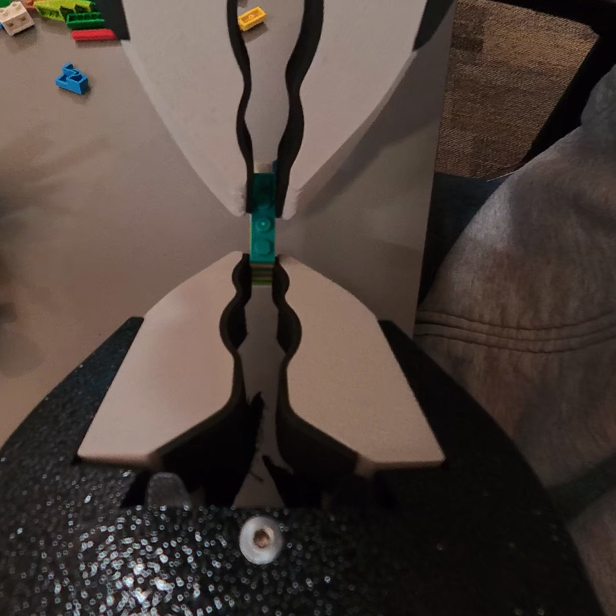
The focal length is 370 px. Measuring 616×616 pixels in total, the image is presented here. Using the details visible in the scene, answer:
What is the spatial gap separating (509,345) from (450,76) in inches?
47.33

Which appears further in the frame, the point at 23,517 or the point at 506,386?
the point at 506,386

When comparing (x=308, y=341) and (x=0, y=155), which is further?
(x=0, y=155)

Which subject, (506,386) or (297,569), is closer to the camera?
(297,569)

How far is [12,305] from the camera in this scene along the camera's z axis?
0.504 ft

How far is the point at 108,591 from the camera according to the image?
0.044 m

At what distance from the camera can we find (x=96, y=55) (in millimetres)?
190

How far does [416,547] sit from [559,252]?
20.8 cm

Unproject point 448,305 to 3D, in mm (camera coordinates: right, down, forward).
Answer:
(87, -3, 251)

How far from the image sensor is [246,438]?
15.7 centimetres

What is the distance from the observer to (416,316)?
26.1 cm

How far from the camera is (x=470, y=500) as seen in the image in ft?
0.210

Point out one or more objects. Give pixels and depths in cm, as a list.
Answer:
- grey tabletop [104, 226]: 16.8 cm

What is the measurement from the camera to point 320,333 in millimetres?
93

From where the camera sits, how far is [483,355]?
0.231 metres

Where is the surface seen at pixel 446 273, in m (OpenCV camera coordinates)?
(0.092, -0.025, 0.266)

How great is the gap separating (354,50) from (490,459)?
0.085 meters

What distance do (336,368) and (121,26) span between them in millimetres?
85
